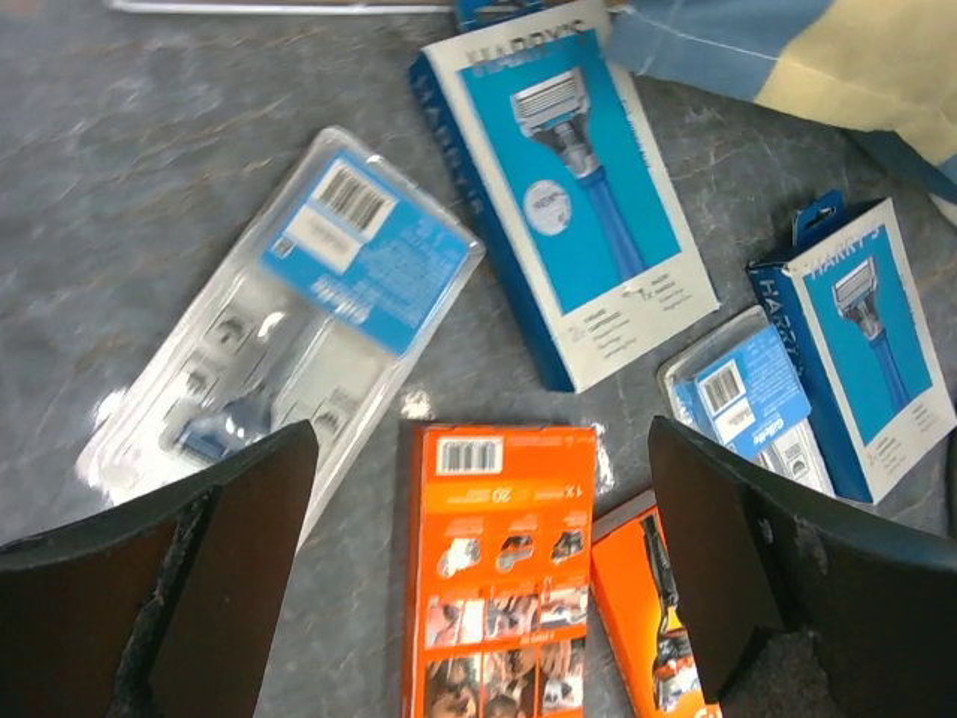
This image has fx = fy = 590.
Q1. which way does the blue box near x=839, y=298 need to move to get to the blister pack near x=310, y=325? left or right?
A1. Left

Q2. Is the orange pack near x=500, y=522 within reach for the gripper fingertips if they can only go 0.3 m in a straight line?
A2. Yes

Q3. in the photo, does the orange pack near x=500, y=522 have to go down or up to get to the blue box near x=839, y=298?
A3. Up

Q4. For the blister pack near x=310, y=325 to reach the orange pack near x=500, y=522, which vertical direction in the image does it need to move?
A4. Down

